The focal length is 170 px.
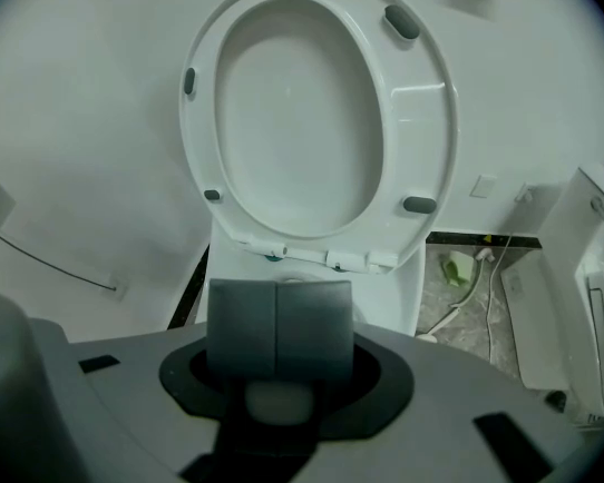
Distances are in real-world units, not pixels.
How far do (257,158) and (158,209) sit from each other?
0.61 m

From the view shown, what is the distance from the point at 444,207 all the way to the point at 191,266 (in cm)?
94.0

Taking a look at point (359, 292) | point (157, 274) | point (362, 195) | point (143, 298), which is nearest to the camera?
point (362, 195)

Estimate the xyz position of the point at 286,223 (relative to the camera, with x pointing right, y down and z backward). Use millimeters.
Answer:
(-25, -31, -282)

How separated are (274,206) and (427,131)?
9.23 inches

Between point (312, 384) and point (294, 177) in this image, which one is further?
point (294, 177)

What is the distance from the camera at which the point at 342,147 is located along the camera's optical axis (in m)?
0.20

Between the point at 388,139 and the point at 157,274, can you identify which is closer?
the point at 388,139

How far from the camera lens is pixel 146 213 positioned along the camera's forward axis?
1.645 feet

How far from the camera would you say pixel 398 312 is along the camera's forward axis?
0.25m

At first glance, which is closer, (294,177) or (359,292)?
(294,177)

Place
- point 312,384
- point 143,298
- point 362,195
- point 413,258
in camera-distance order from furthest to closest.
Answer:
point 143,298 → point 413,258 → point 362,195 → point 312,384

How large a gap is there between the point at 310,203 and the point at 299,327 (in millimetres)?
220

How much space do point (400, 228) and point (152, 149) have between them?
84.5 centimetres

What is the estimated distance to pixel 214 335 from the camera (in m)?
0.07

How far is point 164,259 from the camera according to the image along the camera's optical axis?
0.60 meters

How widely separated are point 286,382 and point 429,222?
0.22 m

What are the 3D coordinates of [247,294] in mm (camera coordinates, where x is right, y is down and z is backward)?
(-24, 24, -71)

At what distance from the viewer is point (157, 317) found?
0.55m

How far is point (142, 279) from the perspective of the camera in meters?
0.50

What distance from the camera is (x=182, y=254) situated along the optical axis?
2.253ft

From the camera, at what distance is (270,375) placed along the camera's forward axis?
0.07m

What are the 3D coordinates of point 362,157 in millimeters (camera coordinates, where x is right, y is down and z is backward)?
(75, -102, -186)
